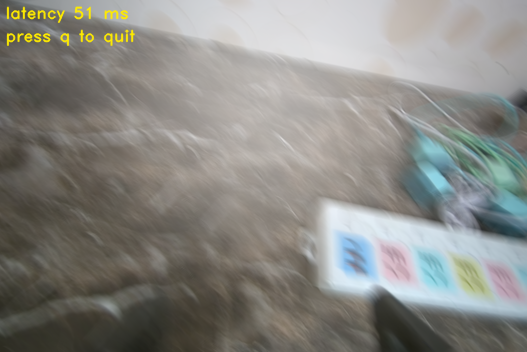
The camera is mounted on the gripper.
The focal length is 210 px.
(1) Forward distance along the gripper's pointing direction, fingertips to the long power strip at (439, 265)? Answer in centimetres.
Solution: 8.8 cm
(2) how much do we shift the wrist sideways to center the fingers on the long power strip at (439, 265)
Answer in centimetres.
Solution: right by 17.4 cm
